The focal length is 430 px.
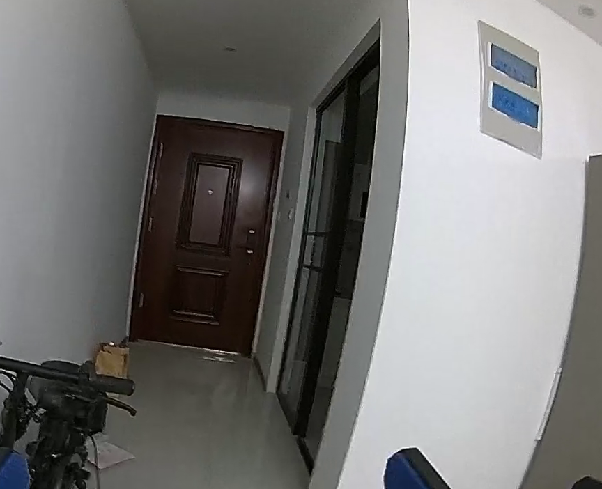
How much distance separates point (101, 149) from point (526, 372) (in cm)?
239.5

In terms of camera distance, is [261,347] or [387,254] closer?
[387,254]

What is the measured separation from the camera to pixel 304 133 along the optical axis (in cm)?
325.8

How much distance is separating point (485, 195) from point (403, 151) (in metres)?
0.362

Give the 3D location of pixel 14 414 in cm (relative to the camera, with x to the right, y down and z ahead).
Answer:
(-48.3, 27.8, 56.5)

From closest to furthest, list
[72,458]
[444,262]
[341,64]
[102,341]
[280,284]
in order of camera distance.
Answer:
[72,458] → [444,262] → [341,64] → [102,341] → [280,284]

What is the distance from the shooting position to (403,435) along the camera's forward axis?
1460mm

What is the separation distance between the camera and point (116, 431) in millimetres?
1951

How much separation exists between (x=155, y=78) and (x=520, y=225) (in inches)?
128.69

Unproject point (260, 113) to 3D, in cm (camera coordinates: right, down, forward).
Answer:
(-34.1, -128.4, 403.3)

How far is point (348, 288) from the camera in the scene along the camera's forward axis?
2.184m

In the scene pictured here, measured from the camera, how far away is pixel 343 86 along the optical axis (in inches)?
101.07

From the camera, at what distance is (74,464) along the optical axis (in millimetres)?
1069

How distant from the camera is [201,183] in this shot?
3.939 meters

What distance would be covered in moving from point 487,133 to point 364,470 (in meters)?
1.346

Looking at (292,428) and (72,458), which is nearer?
(72,458)

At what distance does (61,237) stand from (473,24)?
2.008 m

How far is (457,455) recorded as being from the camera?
151.4 cm

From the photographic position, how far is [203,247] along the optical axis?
155.15 inches

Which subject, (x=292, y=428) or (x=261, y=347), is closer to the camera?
(x=292, y=428)

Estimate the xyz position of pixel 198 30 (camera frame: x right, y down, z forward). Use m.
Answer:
(-0.604, -1.475, 2.596)

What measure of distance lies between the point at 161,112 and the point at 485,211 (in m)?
3.281

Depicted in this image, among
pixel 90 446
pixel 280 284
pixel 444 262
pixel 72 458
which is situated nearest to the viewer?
pixel 72 458
